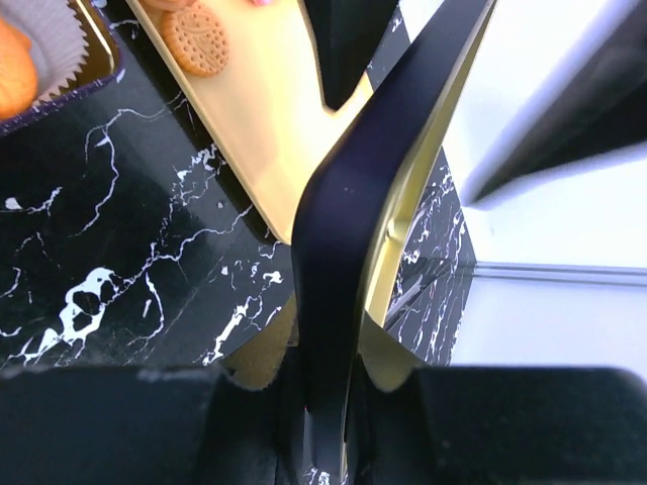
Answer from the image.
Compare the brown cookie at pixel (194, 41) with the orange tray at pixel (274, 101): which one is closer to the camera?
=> The brown cookie
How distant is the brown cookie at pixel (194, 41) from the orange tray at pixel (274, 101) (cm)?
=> 8.9 cm
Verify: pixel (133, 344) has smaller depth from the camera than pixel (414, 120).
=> No
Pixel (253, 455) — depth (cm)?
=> 5.4 cm
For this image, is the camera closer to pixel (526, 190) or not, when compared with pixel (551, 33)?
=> No
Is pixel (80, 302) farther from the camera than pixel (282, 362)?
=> Yes
